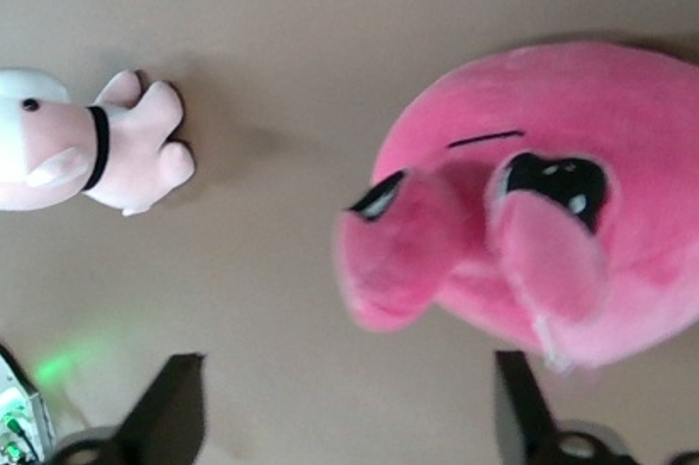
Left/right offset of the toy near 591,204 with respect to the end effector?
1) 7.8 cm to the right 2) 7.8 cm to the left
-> 1
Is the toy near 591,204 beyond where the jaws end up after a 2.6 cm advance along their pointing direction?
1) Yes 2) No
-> 1
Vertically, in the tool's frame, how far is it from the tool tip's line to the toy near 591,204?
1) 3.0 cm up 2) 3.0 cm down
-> 1
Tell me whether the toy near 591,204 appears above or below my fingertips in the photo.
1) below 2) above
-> 2
